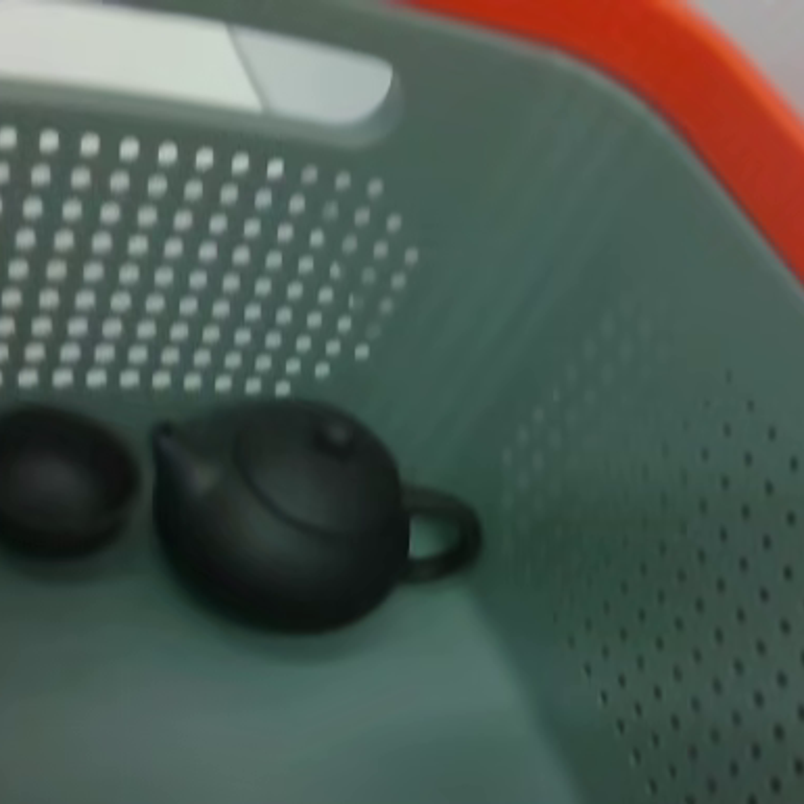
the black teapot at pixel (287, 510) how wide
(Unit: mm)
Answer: In reality, the black teapot at pixel (287, 510) is 70 mm wide.
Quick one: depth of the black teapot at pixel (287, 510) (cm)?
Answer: The distance from the camera to the black teapot at pixel (287, 510) is 36.5 cm.
